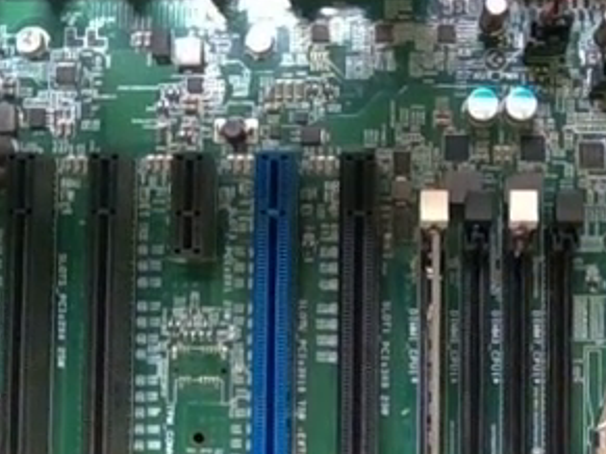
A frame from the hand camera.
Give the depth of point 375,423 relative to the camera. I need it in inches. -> Close to 7.8 inches.
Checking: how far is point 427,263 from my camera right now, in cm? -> 19.8 centimeters, roughly.
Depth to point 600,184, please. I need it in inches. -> About 7.7 inches.
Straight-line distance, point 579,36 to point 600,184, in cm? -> Just about 3.8 centimeters.
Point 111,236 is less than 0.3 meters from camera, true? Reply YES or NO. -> YES
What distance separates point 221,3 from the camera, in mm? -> Close to 215 millimeters.
